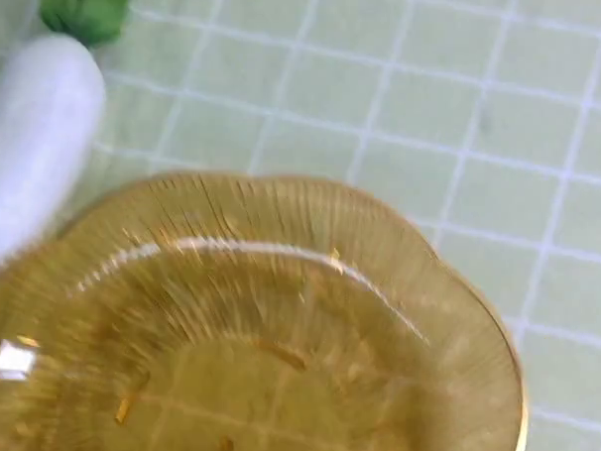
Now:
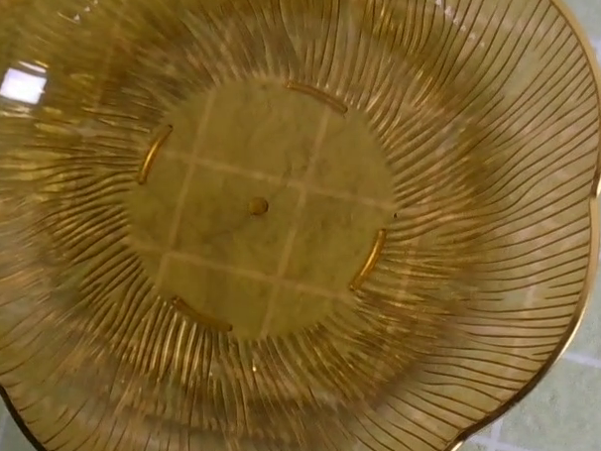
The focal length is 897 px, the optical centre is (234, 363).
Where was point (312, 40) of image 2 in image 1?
[276, 309]
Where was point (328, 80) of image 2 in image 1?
[289, 341]
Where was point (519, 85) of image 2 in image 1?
[448, 355]
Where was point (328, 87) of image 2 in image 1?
[289, 347]
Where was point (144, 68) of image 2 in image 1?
[128, 325]
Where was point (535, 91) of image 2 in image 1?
[461, 361]
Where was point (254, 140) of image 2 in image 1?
[221, 387]
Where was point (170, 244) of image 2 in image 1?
out of view
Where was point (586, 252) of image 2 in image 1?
out of view
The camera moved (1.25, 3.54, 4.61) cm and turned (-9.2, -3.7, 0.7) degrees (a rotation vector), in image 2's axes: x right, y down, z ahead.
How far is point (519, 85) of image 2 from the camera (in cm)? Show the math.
Match in image 1: (448, 355)
Lens distortion: small
Without the rotation = (448, 355) rotated by (9.2, 3.7, -0.7) degrees = (513, 205)
Parallax in y = 205 − 85 = 120 px
Pixels from centre = 205 − 363 = -158 px
Depth = (focal length × move down − pixels from centre × move ahead) / parallax = (897 × 3.54 − (-158) × 4.61) / 120 = (3175.38 − (-728.38)) / 120 = 3903.76 / 120 = 32.5 cm
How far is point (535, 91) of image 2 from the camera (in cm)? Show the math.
Match in image 1: (461, 361)
Lens distortion: small
Without the rotation = (461, 361) rotated by (9.2, 3.7, -0.7) degrees = (527, 211)
Parallax in y = 211 − 91 = 120 px
Pixels from centre = 211 − 363 = -152 px
Depth = (focal length × move down − pixels from centre × move ahead) / parallax = (897 × 3.54 − (-152) × 4.61) / 120 = (3175.38 − (-700.72)) / 120 = 3876.1 / 120 = 32.3 cm
